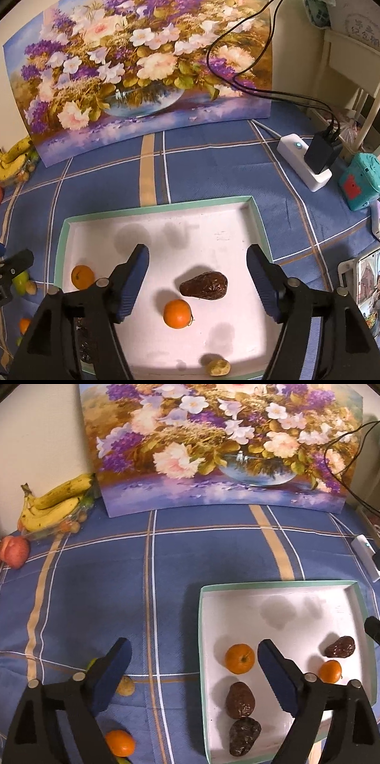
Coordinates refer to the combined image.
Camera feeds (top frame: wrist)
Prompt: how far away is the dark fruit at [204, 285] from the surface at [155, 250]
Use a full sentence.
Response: Measured point to point, the surface at [155, 250] and the dark fruit at [204, 285] are 84 mm apart.

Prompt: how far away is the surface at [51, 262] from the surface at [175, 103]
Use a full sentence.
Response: Measured point to point, the surface at [175, 103] and the surface at [51, 262] are 374 mm apart.

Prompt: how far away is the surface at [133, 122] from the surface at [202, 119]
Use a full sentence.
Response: Measured point to point, the surface at [202, 119] and the surface at [133, 122] are 144 mm apart.

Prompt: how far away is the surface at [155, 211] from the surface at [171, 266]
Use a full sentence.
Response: Measured point to point, the surface at [171, 266] and the surface at [155, 211] are 75 mm apart.

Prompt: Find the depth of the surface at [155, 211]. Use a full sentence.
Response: The surface at [155, 211] lies at roughly 236 mm from the camera.

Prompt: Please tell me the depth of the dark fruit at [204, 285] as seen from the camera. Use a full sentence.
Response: Relative to the camera, the dark fruit at [204, 285] sits at a depth of 169 mm.

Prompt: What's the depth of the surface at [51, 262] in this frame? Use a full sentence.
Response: Relative to the camera, the surface at [51, 262] sits at a depth of 219 mm.

